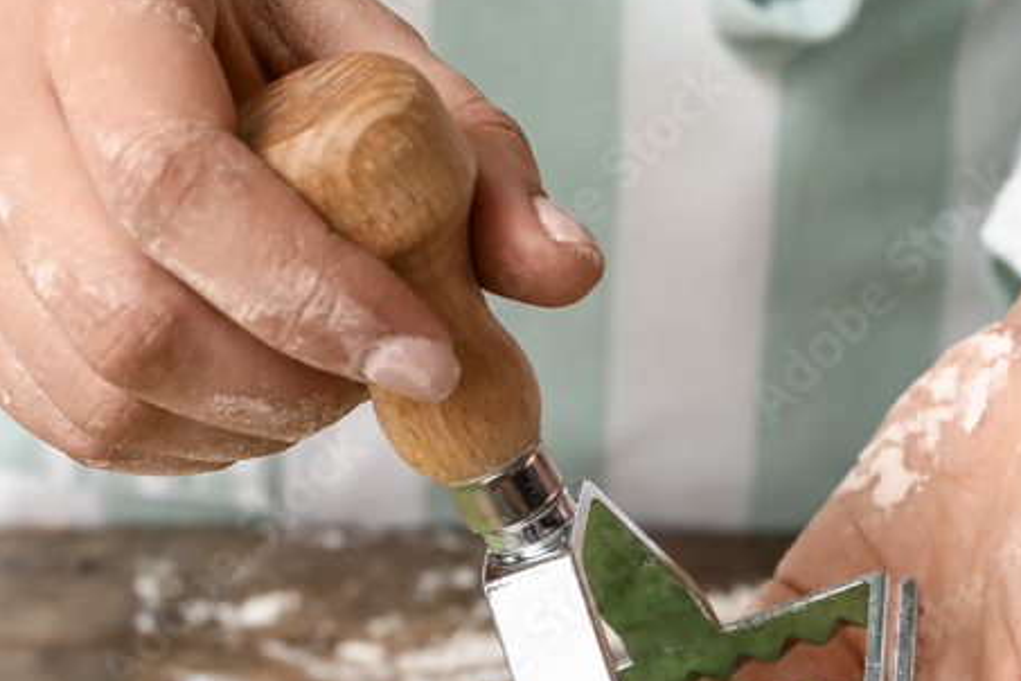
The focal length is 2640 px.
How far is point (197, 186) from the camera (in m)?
0.318
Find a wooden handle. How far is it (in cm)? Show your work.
Location: (415, 231)
Edge pixels: (330, 59), (501, 465)
Span in pixels = √((501 - 330)² + (465 - 59)²) = 441 px
Real span ≈ 5.4 cm
Distance from the camera = focal length · real span / span in pixels = 2640 · 5.4 / 441 = 32.3 cm
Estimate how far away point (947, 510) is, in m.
0.465
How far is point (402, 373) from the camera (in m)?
0.325
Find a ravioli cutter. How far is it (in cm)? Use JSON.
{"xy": [566, 582], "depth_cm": 35.3}
